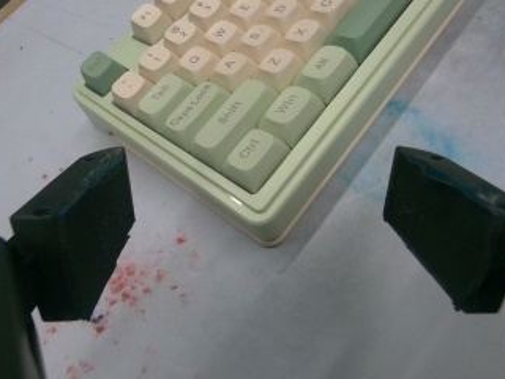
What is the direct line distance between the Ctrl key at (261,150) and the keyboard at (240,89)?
34 mm
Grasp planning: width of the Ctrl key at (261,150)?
22 mm
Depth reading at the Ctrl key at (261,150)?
126 mm
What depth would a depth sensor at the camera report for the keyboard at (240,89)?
144 mm
